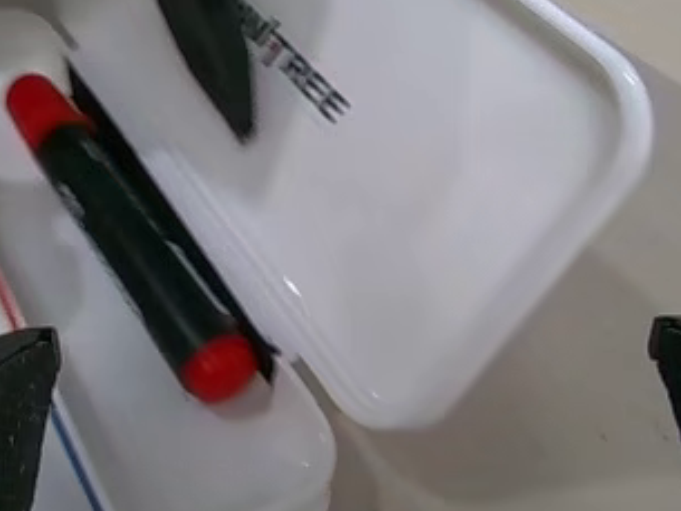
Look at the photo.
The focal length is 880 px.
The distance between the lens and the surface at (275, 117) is 21.6 centimeters.
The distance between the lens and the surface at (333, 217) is 20.2 centimeters.
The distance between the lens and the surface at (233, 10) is 21.7 centimeters.
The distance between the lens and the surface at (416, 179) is 18.6 centimeters.
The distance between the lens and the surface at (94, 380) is 20.5 centimeters.
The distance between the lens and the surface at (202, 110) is 23.5 centimeters.
